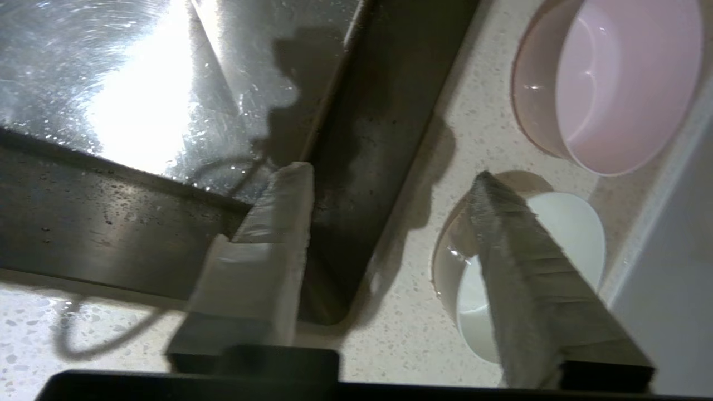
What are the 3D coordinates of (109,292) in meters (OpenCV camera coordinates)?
(-0.136, 0.050, 0.194)

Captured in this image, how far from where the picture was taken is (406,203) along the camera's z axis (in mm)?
253

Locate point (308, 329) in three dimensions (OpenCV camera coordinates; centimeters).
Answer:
(-3.4, 8.6, 24.2)

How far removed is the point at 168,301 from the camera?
20.8 centimetres

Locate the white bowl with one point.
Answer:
(568, 223)

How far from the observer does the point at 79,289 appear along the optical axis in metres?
0.187

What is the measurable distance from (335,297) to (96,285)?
0.147m

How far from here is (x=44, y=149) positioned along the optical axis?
0.321 m

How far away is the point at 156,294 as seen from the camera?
0.208 metres

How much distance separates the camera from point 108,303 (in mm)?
191

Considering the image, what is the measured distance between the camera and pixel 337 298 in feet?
0.863

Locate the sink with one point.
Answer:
(138,83)

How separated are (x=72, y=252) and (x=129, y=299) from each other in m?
0.053

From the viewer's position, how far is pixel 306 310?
25.3 centimetres
